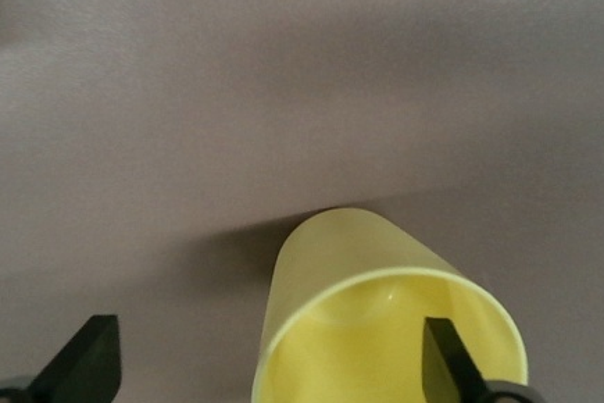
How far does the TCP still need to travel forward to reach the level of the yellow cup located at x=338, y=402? About 0.8 centimetres
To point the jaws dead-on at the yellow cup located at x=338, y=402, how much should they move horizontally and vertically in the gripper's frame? Right 2.1 centimetres; down 2.1 centimetres
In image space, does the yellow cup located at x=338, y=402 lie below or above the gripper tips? Below
